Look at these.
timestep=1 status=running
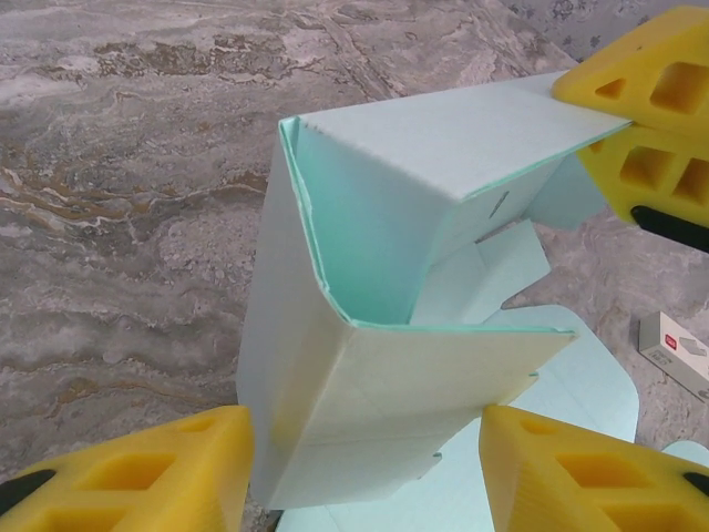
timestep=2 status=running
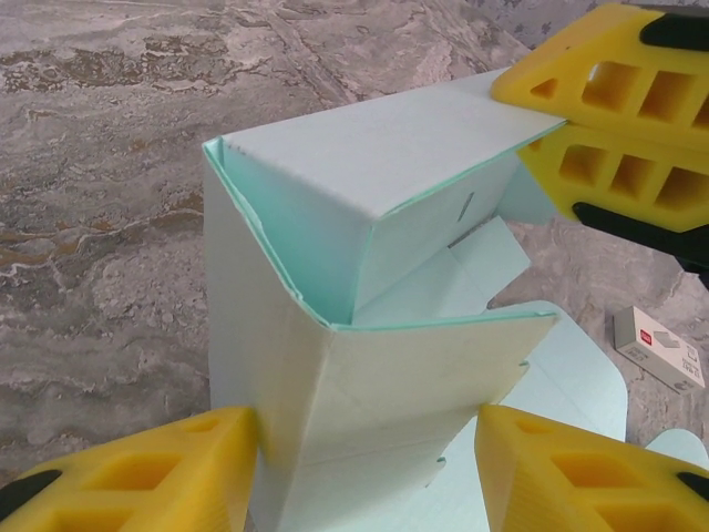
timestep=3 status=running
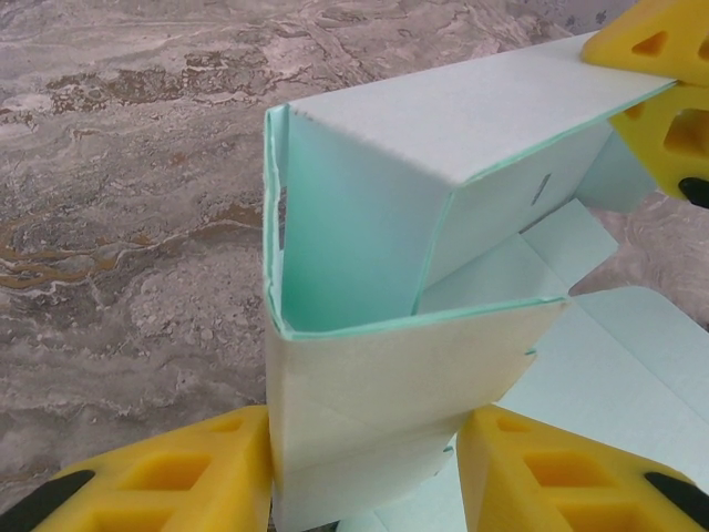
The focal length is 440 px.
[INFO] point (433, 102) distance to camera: 7.9 centimetres
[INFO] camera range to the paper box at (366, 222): 7.3 centimetres
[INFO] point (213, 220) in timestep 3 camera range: 18.0 centimetres
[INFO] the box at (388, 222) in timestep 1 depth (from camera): 7.0 centimetres
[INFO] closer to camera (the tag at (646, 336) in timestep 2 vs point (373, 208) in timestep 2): Point (373, 208) in timestep 2
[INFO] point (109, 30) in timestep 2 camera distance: 23.0 centimetres
